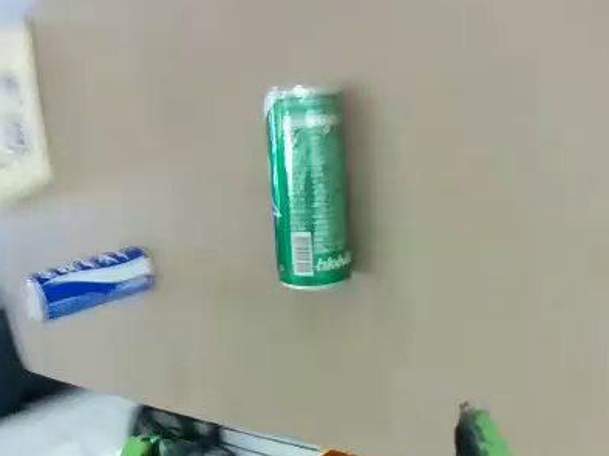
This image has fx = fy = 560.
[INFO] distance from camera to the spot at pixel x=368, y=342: 412 mm
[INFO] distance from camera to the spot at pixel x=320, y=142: 354 mm
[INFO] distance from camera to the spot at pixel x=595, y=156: 278 mm
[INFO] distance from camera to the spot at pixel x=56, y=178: 732 mm
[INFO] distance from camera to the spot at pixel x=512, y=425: 341 mm
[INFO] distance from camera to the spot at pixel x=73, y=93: 661 mm
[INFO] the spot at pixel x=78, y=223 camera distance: 707 mm
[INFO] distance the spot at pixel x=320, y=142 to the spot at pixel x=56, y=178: 524 mm
